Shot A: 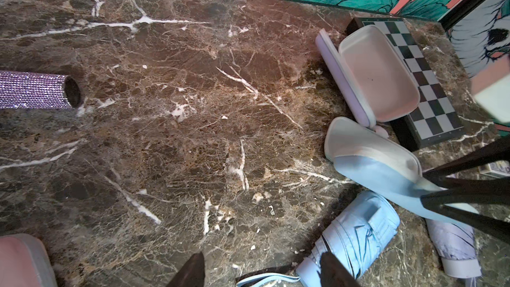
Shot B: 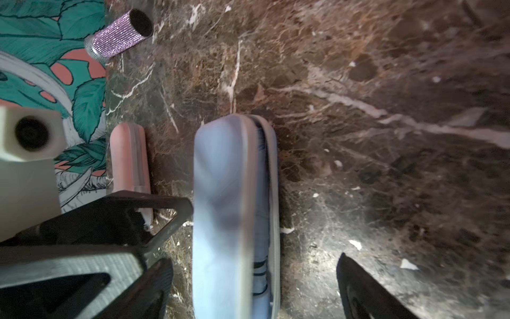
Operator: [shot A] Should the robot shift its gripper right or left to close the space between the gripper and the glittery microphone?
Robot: Left.
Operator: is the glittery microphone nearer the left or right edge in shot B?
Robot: Left.
